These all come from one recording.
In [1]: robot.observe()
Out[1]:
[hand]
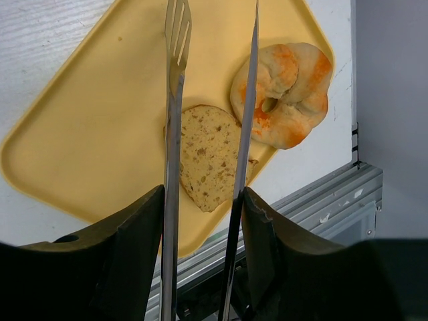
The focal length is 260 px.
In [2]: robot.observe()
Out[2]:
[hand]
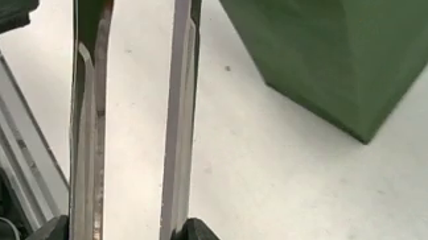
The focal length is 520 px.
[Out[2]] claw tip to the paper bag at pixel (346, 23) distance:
17.1 cm
